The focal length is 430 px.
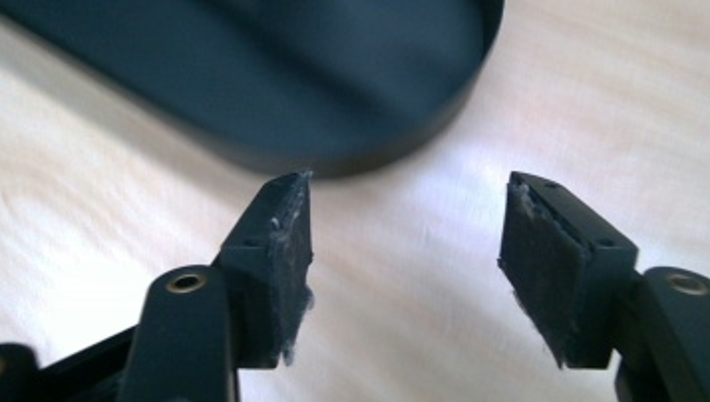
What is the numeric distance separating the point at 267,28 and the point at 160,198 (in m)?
0.09

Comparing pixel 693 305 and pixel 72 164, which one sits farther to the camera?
pixel 72 164

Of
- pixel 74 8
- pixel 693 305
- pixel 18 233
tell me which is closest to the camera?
pixel 693 305

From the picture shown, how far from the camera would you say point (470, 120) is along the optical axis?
7.11 inches

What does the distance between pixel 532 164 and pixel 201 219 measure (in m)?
0.13

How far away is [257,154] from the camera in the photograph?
153mm

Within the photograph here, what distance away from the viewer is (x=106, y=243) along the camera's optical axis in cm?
17.1

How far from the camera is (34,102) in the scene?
191 millimetres

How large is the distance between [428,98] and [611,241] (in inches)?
4.87

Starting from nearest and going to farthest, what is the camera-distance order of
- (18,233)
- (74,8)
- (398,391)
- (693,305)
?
(693,305)
(398,391)
(18,233)
(74,8)

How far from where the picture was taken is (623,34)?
0.626 feet

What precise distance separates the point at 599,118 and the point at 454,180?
0.229ft

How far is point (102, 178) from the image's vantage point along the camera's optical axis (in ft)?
0.59

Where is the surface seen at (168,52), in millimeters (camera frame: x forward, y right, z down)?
(195, -83, -66)

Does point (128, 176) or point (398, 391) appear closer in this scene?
point (398, 391)

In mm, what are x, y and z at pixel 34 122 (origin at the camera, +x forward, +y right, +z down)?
(188, -136, -34)

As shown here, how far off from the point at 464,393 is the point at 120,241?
141mm

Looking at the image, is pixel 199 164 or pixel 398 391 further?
pixel 199 164

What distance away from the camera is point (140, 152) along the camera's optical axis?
182 millimetres

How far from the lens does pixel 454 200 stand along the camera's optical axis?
171 mm

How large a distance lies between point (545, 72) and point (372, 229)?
0.343 ft

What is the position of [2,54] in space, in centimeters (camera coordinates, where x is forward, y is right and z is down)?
(19.9, -15.8, -6.6)

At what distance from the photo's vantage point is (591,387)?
0.489 feet
